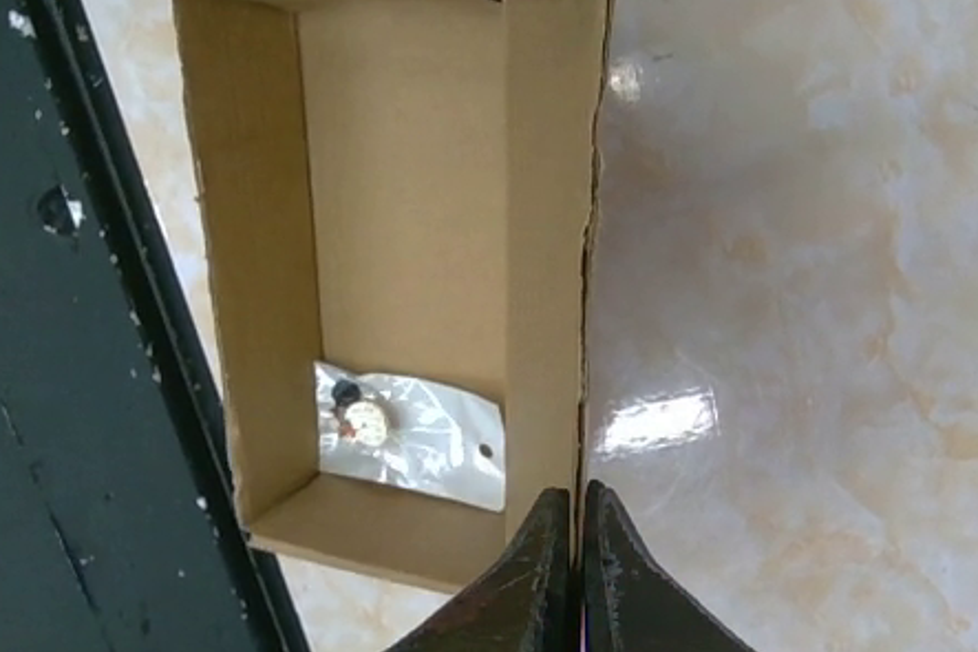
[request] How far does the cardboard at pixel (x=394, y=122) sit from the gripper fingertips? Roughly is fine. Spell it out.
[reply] nineteen centimetres
